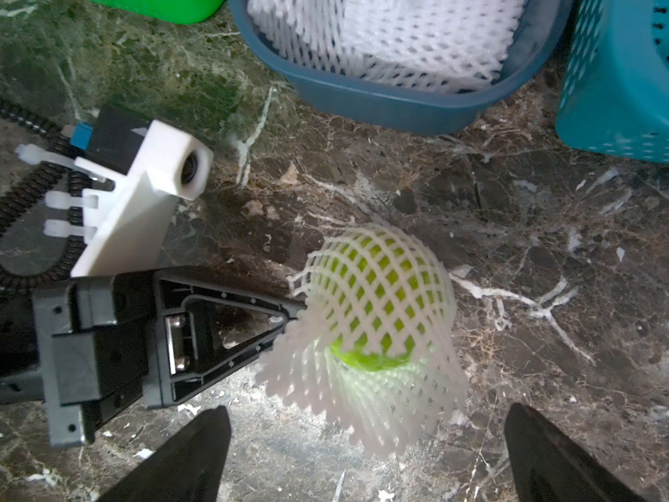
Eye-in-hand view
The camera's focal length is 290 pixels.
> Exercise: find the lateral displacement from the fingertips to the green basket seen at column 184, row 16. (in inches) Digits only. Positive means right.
-4.9
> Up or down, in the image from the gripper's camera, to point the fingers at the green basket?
up
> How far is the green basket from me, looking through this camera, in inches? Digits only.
7.7
